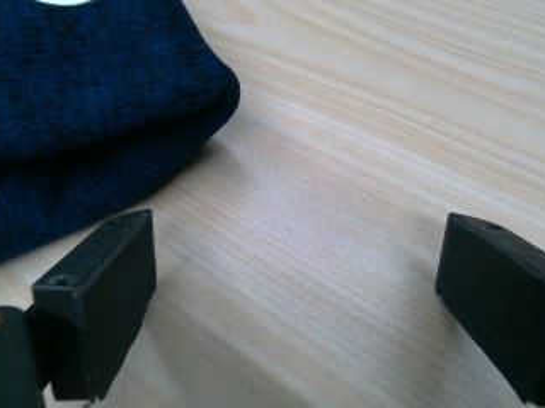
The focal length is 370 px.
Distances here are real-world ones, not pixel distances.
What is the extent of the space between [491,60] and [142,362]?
16.8cm

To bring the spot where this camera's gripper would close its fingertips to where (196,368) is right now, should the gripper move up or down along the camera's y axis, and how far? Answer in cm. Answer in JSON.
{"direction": "down", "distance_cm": 3.6}

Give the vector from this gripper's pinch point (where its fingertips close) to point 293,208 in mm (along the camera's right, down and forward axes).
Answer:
(2, -5, 5)

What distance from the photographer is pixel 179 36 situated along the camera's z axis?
0.381 feet

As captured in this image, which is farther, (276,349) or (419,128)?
(419,128)

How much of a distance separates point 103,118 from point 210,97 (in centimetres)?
3.2

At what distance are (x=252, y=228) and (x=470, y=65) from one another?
0.370ft

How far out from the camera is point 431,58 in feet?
0.498

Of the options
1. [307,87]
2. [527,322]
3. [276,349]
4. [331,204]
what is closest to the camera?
[527,322]

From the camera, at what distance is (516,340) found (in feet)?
0.220

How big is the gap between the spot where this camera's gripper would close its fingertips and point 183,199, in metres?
0.035

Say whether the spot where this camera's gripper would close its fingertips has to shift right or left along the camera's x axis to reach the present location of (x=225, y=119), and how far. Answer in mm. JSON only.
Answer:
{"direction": "left", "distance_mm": 21}

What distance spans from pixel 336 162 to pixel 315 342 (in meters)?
0.059

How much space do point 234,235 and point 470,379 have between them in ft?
0.242

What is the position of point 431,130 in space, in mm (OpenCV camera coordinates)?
(57, -27, 134)

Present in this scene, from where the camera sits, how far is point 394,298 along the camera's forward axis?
0.346 ft

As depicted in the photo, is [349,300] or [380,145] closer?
[349,300]

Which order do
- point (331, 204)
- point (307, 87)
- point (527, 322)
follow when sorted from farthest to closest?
point (307, 87) → point (331, 204) → point (527, 322)

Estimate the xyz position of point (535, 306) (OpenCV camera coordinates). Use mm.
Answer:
(44, 17, 63)

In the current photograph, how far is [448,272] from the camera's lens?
0.091m

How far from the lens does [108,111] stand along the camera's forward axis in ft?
0.339

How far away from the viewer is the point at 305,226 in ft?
0.375

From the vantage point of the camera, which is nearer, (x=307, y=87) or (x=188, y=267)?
(x=188, y=267)

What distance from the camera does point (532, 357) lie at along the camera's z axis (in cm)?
6.4

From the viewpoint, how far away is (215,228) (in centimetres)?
11.3

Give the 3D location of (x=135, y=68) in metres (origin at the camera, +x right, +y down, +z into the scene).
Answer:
(-0.041, -0.041, 0.110)
